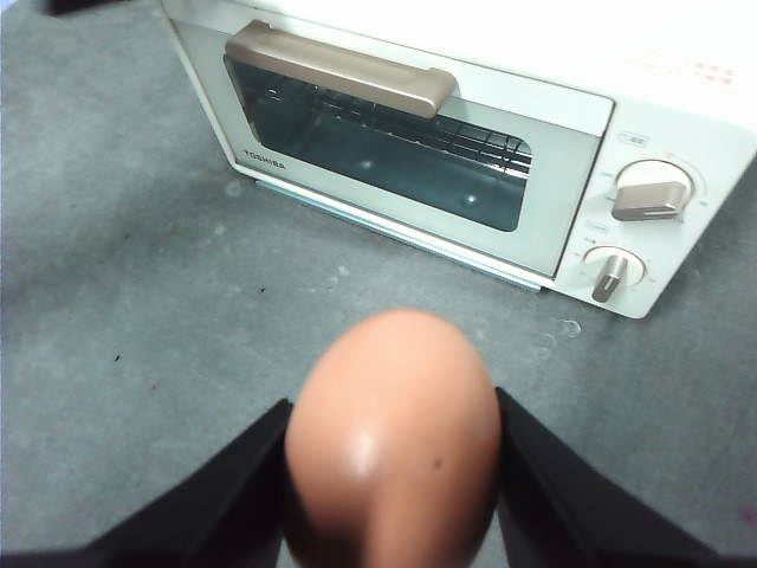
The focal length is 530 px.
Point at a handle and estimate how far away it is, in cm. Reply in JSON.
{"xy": [395, 85], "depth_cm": 27.7}
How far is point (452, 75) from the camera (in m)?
0.281
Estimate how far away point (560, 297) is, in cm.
41.9
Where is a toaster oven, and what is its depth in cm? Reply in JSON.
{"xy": [561, 153], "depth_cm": 29.1}
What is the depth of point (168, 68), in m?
0.604
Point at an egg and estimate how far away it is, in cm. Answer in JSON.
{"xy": [395, 428], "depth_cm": 9.2}
